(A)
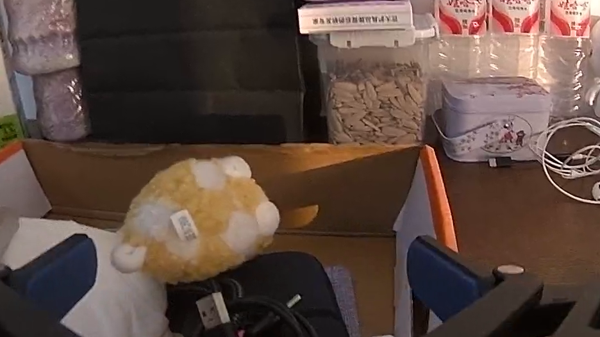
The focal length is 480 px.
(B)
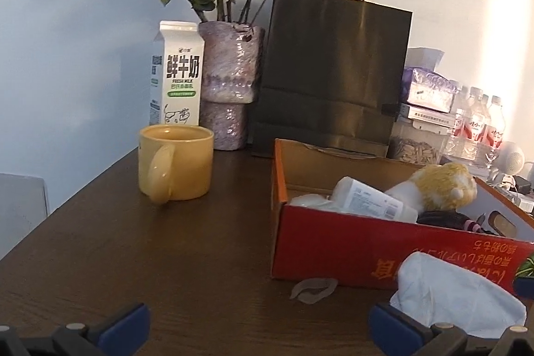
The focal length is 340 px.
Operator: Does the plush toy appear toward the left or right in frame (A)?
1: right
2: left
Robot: 2
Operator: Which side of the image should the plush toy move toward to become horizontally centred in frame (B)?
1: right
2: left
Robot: 2
